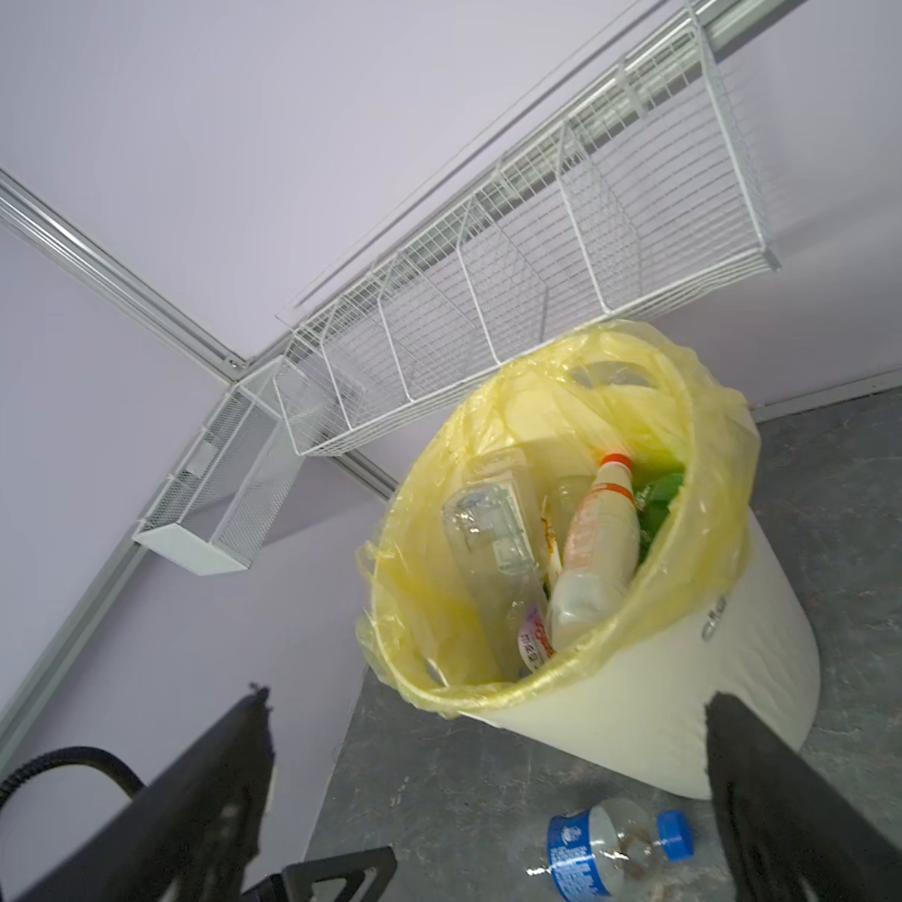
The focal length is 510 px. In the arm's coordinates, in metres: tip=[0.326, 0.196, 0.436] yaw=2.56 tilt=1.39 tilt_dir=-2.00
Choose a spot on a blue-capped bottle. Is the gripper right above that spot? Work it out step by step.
Blue-capped bottle: pixel (611, 847)
Spot straight below the gripper: below the image
Error right in the image ≈ -0.175 m
Error up in the image ≈ 0.071 m
Image right, in the arm's axes = (cos(yaw), sin(yaw)) = (cos(2.56), sin(2.56)) = (-0.836, 0.549)
Image up, in the arm's axes = (-sin(yaw), cos(yaw)) = (-0.549, -0.836)
Move = error right × image right + error up × image up = -0.175 × (-0.836, 0.549) + 0.071 × (-0.549, -0.836) = (0.107, -0.155) m
Goal = tip + move = (0.326, 0.196) + (0.107, -0.155) = (0.433, 0.041) m
Distance to move = √(0.107² + (-0.155)²) = 0.188 m
Lined up (within 0.02 m)? 0.188 ≥ 0.02, so no
